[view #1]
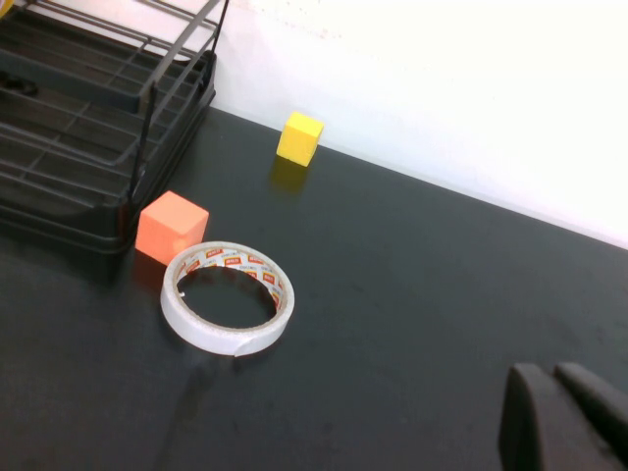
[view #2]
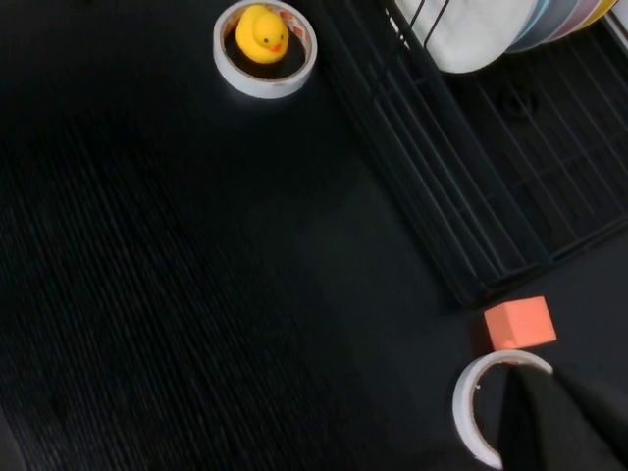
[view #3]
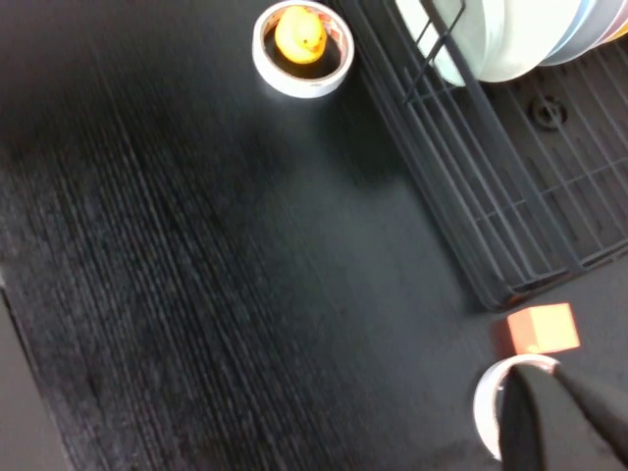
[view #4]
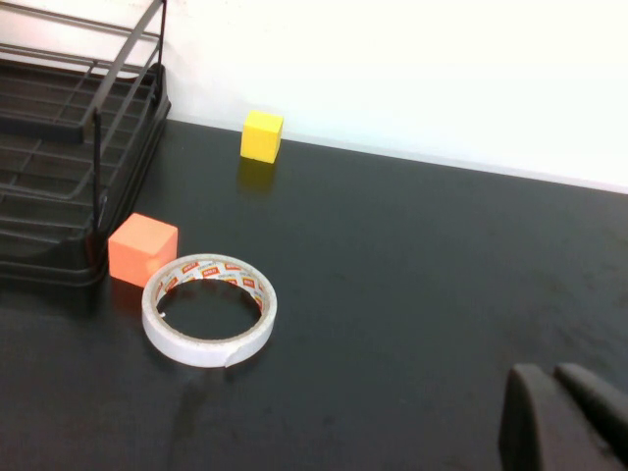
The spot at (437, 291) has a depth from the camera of 0.512 meters.
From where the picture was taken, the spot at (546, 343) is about 0.488 meters away.
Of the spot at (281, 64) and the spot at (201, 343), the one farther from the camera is the spot at (281, 64).
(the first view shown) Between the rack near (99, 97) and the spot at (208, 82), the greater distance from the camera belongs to the spot at (208, 82).
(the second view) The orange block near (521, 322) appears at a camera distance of 0.486 meters.
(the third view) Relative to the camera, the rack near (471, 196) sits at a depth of 0.531 meters.
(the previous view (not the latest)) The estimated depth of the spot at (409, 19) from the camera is 0.576 meters.
